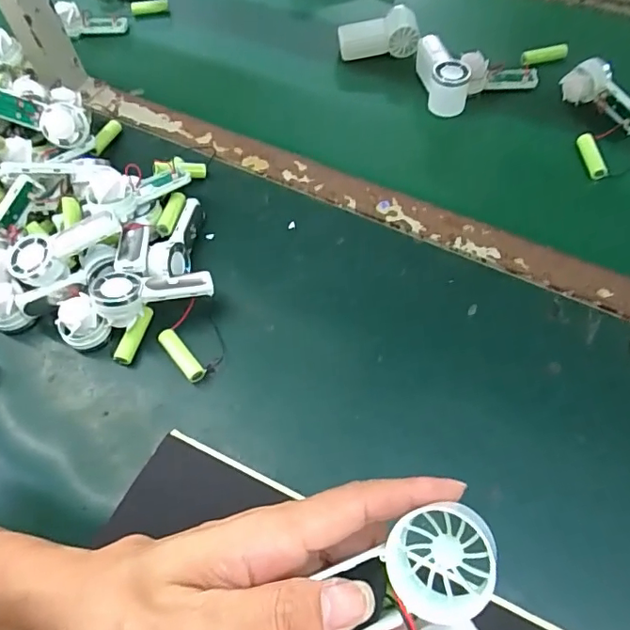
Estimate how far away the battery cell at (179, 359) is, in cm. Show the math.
Edge pixels: (161, 331), (201, 380)
True span: about 5.1 cm
Span in the image = sqrt((201 - 161)^2 + (380 - 331)^2) = 63 px
Focal length: about 520 px
Distance = focal length * true span / span in the image = 520 * 5.1 / 63 = 42.1 cm
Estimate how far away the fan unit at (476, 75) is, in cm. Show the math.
Edge pixels: (416, 45), (537, 86)
True span: about 13.4 cm
Span in the image = sqrt((537 - 416)^2 + (86 - 45)^2) = 128 px
Distance = focal length * true span / span in the image = 520 * 13.4 / 128 = 54.4 cm
